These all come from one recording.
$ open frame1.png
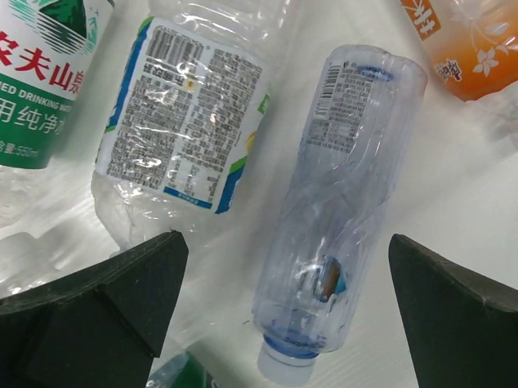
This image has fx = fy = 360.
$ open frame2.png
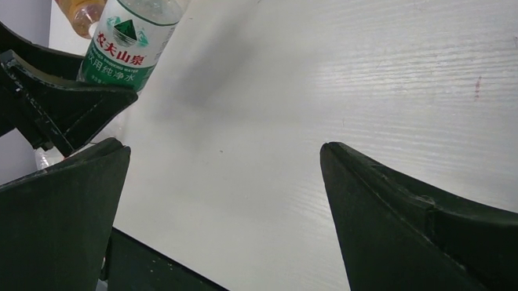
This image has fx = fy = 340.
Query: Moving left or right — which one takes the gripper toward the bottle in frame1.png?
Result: Right
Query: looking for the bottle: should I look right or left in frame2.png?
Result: Left
